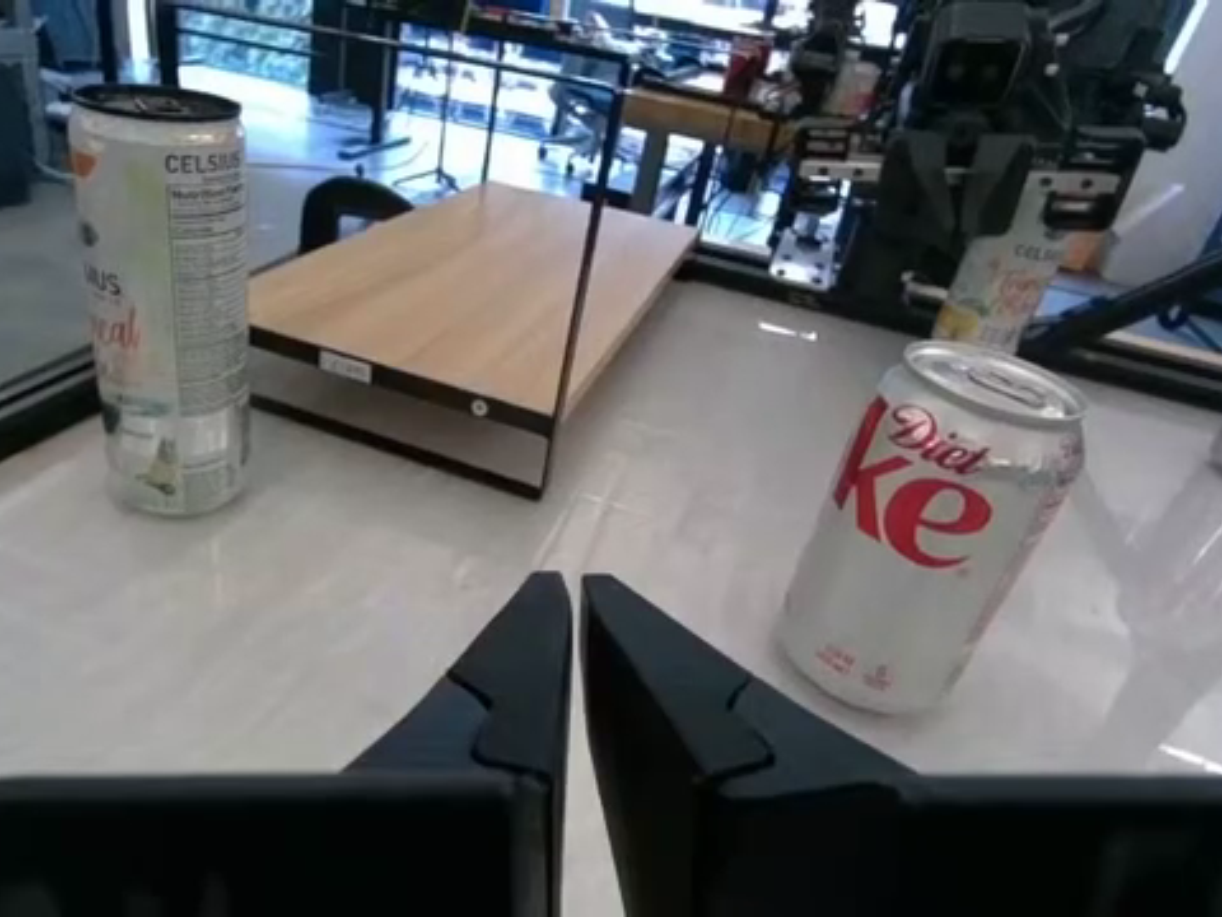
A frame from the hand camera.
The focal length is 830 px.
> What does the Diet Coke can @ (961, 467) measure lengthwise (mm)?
approx. 132 millimeters
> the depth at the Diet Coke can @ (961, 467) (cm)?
approx. 25.0 centimeters
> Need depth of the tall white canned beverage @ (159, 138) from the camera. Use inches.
approx. 10.4 inches
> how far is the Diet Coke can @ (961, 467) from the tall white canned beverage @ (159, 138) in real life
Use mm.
approx. 272 millimeters
